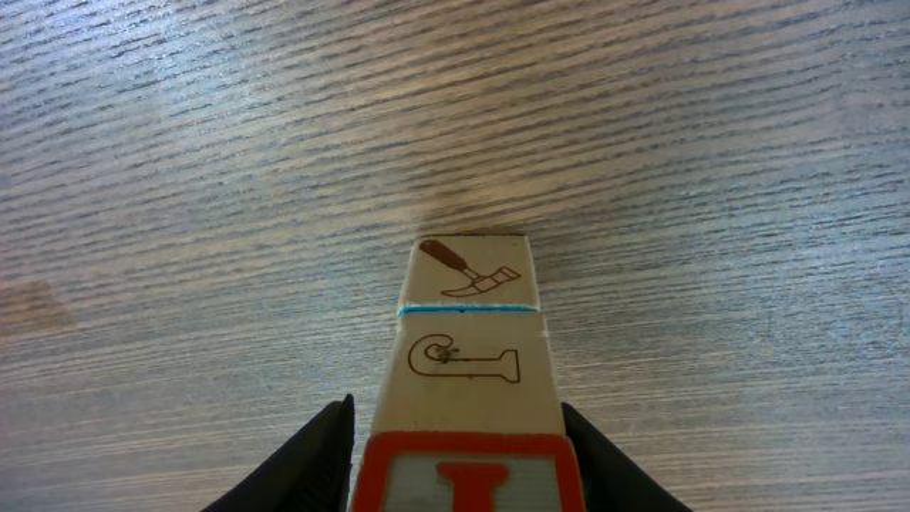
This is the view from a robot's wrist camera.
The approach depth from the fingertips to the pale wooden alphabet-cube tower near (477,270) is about 23 mm.
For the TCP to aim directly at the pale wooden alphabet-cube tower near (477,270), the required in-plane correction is 6 mm to the right and 23 mm up.
